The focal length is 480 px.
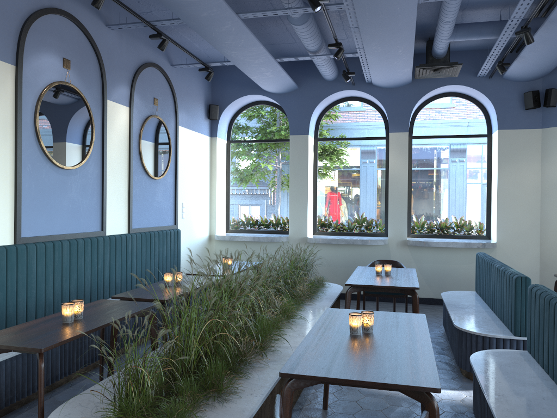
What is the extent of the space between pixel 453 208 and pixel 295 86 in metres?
3.25

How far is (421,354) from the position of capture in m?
2.48

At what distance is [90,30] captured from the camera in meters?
5.11

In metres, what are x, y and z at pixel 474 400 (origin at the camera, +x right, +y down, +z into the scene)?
(1.35, 1.33, 3.34)

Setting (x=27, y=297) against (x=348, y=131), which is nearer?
(x=27, y=297)

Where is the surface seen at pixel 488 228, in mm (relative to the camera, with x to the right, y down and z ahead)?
(3363, 309, 7715)

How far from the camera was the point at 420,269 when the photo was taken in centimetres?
752

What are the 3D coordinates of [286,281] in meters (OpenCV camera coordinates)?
(0.09, 0.73, 4.87)

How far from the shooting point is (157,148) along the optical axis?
6.53m

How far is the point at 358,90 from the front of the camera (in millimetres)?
7744

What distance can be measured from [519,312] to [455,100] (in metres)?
4.77

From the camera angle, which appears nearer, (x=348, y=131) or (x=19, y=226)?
(x=19, y=226)

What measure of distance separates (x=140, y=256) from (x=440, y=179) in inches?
193

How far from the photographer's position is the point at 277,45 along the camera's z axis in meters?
7.23

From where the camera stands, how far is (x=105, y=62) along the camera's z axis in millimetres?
5394

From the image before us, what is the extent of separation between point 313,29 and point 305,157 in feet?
8.49

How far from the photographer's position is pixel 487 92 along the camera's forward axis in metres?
7.27

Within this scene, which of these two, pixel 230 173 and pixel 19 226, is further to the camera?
pixel 230 173

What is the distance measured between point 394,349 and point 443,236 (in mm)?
5745

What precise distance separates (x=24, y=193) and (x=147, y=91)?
98.9 inches

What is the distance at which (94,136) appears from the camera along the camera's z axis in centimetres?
522

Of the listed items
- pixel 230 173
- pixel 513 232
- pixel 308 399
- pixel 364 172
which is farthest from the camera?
pixel 230 173

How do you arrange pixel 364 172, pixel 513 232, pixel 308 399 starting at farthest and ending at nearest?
1. pixel 364 172
2. pixel 513 232
3. pixel 308 399
